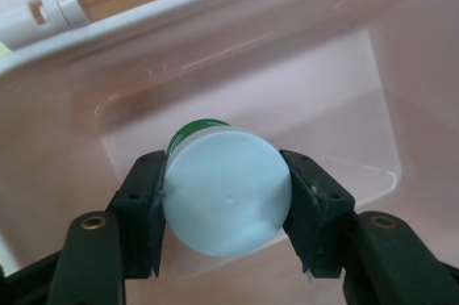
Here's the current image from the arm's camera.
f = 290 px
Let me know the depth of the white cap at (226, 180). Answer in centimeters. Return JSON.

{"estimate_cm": 8.5}

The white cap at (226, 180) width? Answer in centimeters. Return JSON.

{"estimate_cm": 3.9}

